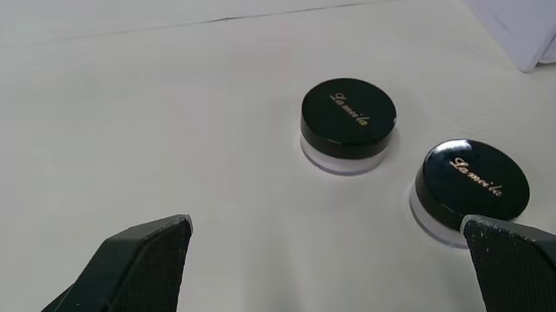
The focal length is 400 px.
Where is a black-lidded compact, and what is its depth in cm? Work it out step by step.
Position in the image: (466, 177)
Edge pixels: (414, 217), (513, 160)
Size in pixels = sqrt((513 - 414)^2 + (217 - 160)^2) = 114 px
Physical size: about 5.6 cm
Distance from the camera = focal length * physical size / size in pixels = 400 * 5.6 / 114 = 19.6 cm
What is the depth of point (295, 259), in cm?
19.1
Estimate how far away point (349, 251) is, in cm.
19.5
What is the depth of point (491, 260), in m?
0.089
